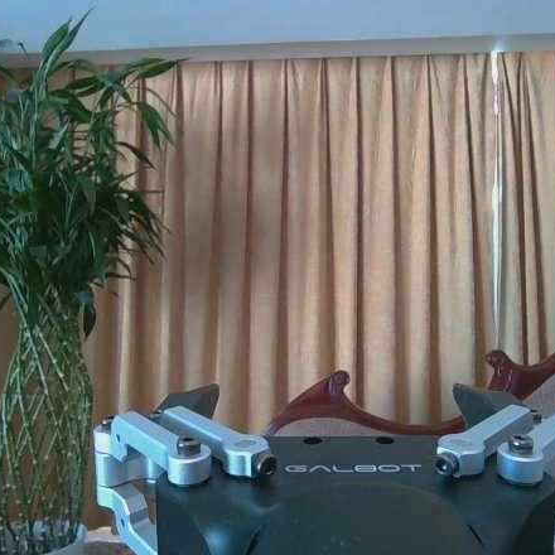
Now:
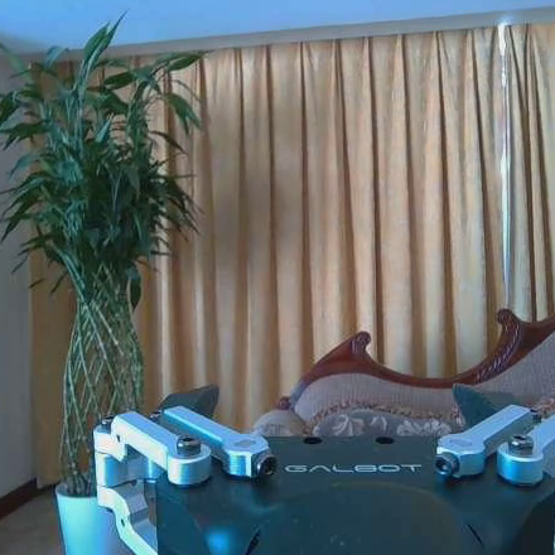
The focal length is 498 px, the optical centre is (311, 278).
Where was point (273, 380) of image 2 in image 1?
[241, 421]
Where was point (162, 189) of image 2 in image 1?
[123, 205]
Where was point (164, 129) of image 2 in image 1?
[134, 142]
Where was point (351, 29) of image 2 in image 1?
[340, 47]
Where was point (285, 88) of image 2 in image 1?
[267, 106]
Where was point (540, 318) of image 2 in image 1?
[533, 362]
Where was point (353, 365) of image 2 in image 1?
[330, 407]
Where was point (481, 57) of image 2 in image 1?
[473, 83]
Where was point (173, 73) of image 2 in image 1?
[147, 82]
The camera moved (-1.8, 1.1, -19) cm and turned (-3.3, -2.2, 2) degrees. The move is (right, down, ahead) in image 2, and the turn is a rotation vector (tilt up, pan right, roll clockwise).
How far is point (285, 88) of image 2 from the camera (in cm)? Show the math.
Same point in image 1: (267, 106)
Lens distortion: small
Without the rotation = (267, 106) rotated by (3.3, 2.2, -2) degrees = (279, 75)
Shift in y = 75 - 88 = -13 px
Pixels from centre = 75 - 278 = -203 px
Depth = (focal length * move down - pixels from centre * move ahead) / shift = (498 * 1.1 - (-203) * (-19)) / (-13) = (547.8 - 3857) / (-13) = -3309.2 / (-13) = 254.6 cm
